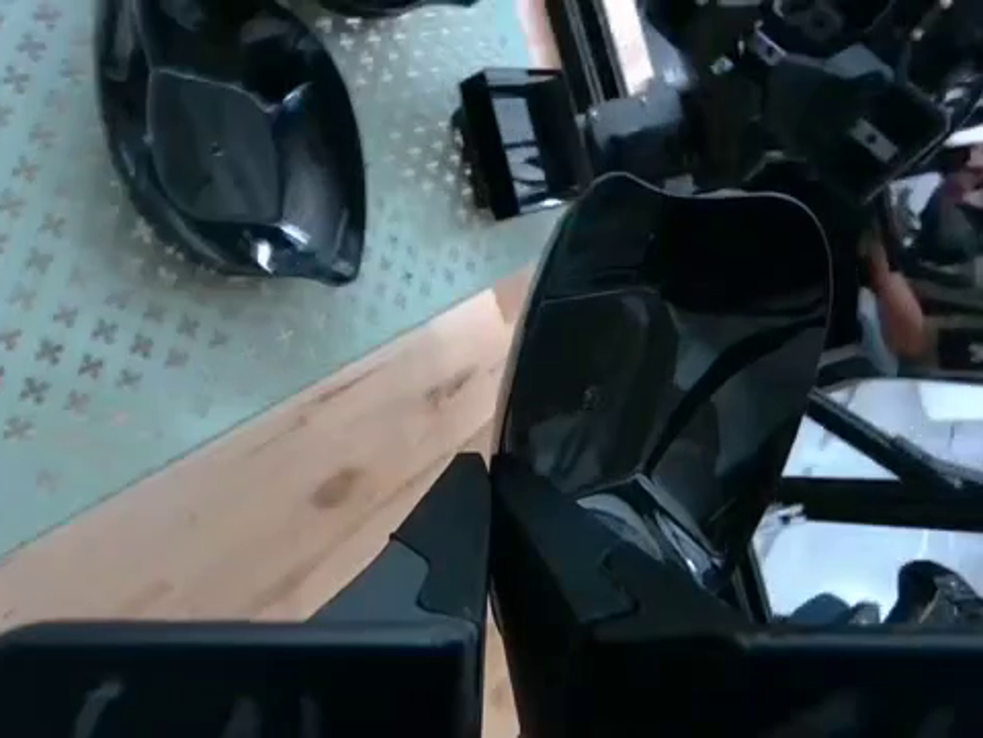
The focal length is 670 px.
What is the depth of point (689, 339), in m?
0.14
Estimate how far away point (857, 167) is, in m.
0.39
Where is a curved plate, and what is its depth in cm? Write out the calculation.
Location: (672, 326)
Opposite edges: (617, 493), (723, 196)
Apparent span = √((723 − 617)² + (493 − 196)²) = 315 px
Physical span ≈ 6.3 cm
Distance from the camera = focal length × physical span ÷ apparent span = 670 × 6.3 ÷ 315 = 13.4 cm
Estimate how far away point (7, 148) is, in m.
0.18
